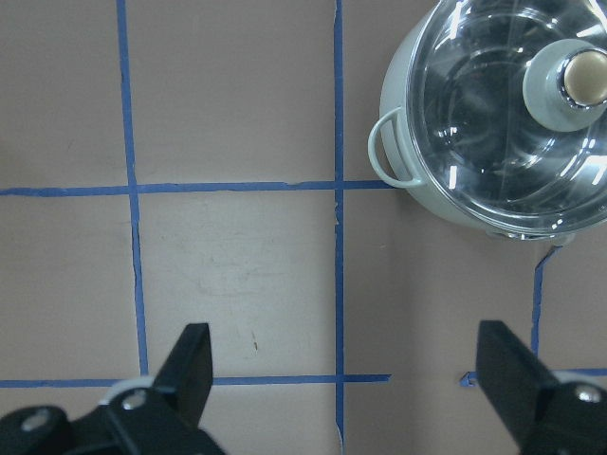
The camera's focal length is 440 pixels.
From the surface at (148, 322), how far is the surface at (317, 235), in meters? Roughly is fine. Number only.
0.23

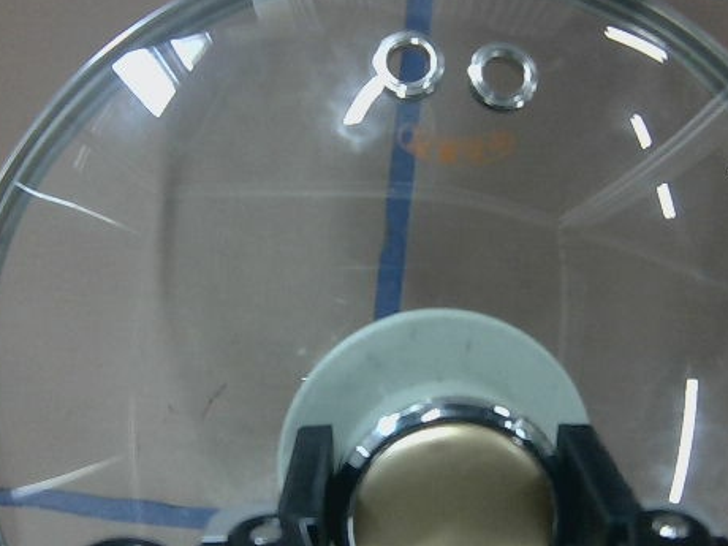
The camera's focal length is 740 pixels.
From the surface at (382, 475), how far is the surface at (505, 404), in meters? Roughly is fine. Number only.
0.03

